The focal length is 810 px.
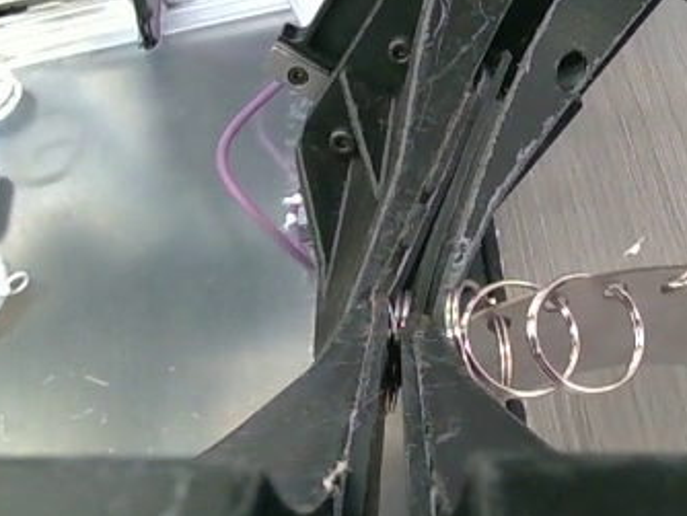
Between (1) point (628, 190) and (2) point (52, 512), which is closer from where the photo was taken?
(2) point (52, 512)

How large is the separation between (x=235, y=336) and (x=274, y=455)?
0.555m

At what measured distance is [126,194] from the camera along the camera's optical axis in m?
0.733

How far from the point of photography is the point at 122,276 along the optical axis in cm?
68.8

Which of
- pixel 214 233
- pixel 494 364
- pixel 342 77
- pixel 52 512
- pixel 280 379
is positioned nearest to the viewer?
pixel 52 512

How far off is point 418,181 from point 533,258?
45.6 centimetres

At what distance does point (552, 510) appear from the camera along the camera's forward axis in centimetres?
3.7

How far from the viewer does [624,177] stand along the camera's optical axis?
2.017 ft

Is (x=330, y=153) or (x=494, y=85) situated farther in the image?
(x=330, y=153)

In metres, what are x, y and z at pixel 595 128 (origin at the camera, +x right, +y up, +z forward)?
(0.207, 0.107, 0.645)

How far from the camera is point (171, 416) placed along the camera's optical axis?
60.9cm

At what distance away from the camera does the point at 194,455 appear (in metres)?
0.589

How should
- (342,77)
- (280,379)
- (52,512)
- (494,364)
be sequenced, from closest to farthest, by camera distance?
1. (52,512)
2. (494,364)
3. (342,77)
4. (280,379)

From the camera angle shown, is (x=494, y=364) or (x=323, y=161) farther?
(x=323, y=161)

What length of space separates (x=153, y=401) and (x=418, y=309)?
1.617 ft

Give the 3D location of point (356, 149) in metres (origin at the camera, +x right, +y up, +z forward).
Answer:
(0.004, 0.028, 0.209)

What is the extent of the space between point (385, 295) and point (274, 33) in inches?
26.71

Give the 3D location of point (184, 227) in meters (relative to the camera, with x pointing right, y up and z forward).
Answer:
(-0.134, 0.027, 0.697)

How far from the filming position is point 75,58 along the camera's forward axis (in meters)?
0.850

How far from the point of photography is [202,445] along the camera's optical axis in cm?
59.0

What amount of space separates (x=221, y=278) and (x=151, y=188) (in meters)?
0.128

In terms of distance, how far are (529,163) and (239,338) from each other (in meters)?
0.473

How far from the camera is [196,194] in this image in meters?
0.713
